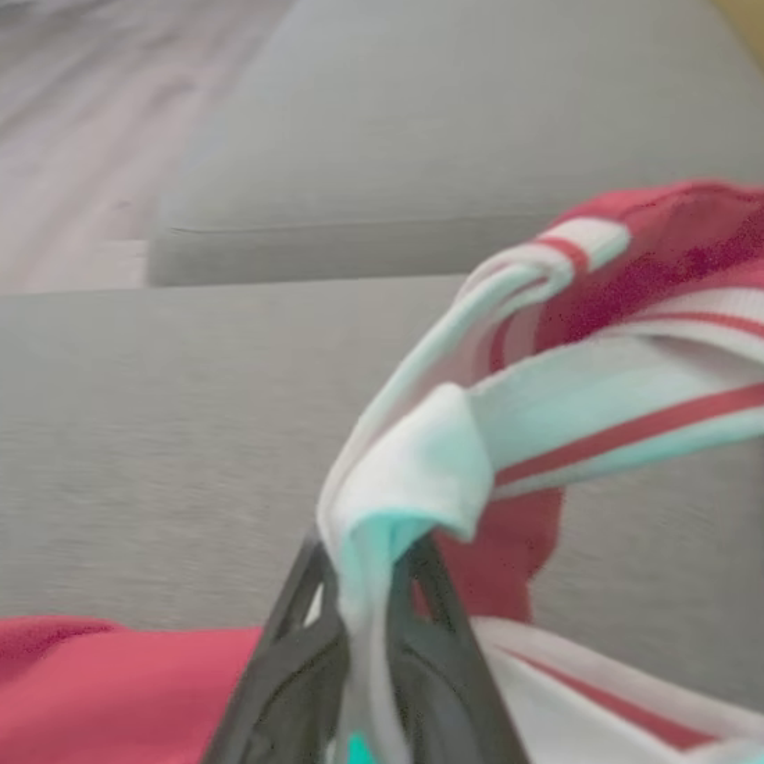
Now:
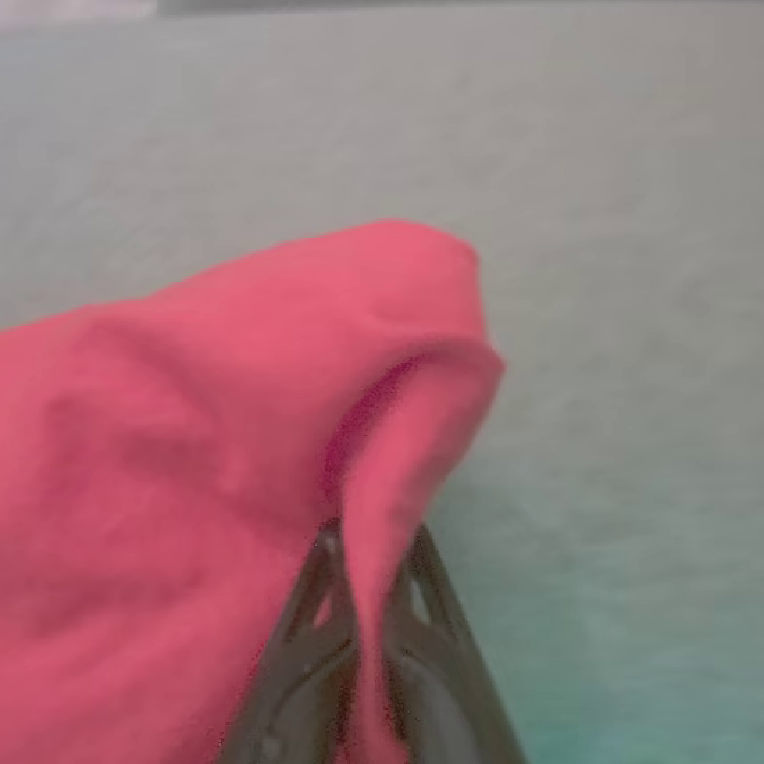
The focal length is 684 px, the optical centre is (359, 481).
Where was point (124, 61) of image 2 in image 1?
[129, 332]
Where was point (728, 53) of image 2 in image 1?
hidden
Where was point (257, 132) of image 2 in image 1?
[216, 383]
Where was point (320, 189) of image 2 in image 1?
[254, 420]
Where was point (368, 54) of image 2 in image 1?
[290, 331]
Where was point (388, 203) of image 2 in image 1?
[295, 428]
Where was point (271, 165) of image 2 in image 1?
[224, 405]
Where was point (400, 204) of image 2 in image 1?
[303, 429]
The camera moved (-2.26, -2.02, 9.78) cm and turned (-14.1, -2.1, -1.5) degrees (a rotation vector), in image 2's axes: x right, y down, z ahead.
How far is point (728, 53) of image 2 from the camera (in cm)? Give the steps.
Match in image 1: hidden, so can't triangulate
Estimated depth ≈ 20.2 cm
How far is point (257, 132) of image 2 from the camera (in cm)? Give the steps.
Match in image 1: (216, 383)
Lens distortion: small
Corrected for the turn = (216, 383) rotated by (14.1, 2.1, 1.5) degrees = (238, 199)
Parallax in y = 199 - 132 = 67 px
Pixels from centre = 199 - 481 = -282 px
Depth = (focal length * move down - pixels from centre * move ahead) / parallax = (684 * (-2.02) - (-282) * 9.78) / 67 = (-1381.68 - (-2757.96)) / 67 = 1376.28 / 67 = 20.5 cm
